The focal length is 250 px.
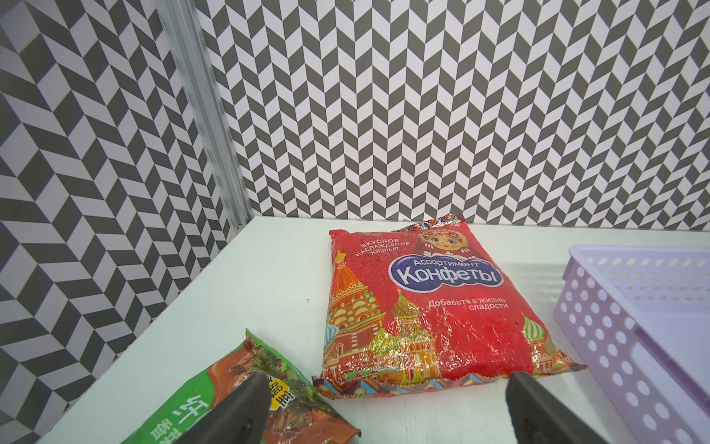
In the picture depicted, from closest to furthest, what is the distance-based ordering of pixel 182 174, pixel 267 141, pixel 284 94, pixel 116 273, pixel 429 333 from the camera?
1. pixel 429 333
2. pixel 116 273
3. pixel 182 174
4. pixel 284 94
5. pixel 267 141

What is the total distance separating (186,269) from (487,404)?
422 millimetres

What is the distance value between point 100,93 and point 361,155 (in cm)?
31.1

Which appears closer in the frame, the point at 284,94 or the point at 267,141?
the point at 284,94

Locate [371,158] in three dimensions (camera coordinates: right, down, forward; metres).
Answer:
(-0.006, -0.127, 0.430)

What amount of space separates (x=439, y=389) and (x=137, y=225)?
1.219 feet

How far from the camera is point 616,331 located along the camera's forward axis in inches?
8.03

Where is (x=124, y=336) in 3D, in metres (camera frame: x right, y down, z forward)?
(-0.294, 0.108, 0.291)

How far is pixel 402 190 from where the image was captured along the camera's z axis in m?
0.454

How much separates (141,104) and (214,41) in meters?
0.135

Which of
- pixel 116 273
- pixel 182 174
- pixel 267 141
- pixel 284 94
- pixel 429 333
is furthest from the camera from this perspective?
pixel 267 141

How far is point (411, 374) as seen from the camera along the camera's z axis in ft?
0.610

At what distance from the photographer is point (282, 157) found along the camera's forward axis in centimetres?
43.5

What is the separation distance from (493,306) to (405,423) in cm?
11.9

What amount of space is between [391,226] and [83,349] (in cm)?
39.7

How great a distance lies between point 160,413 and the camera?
163 millimetres

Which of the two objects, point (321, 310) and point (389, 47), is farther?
point (389, 47)

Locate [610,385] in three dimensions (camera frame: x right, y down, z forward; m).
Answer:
(0.201, 0.118, 0.212)

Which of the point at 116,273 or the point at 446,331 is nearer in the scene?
the point at 446,331

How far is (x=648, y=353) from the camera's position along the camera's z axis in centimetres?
17.8

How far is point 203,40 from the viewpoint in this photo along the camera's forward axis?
347 millimetres

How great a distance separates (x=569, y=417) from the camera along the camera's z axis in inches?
2.66

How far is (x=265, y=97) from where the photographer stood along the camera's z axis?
0.391 m
